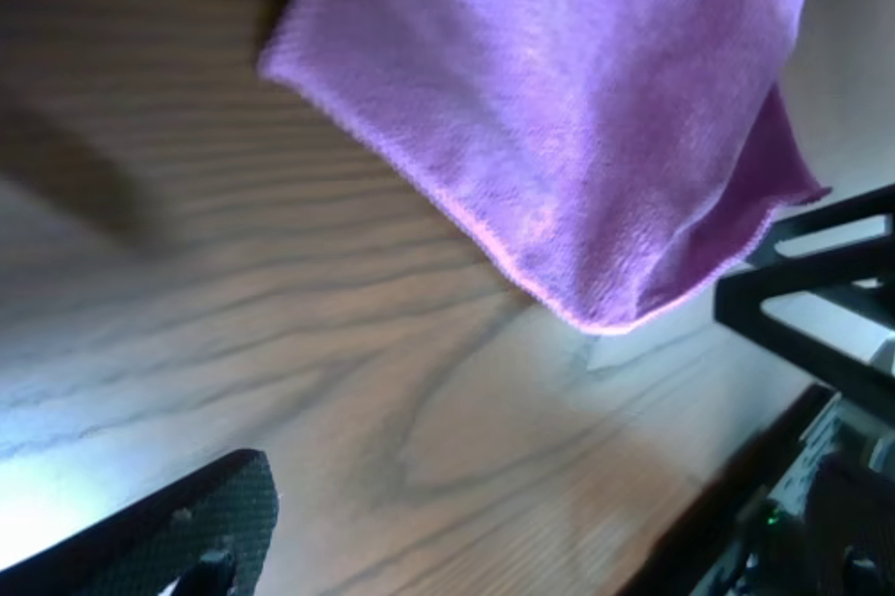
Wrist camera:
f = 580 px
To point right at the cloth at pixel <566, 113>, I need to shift 11 millimetres right and 35 millimetres up.
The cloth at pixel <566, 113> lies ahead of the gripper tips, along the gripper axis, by 126 millimetres.
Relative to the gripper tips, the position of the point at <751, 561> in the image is lower.
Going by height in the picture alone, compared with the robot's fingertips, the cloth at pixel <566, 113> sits higher.
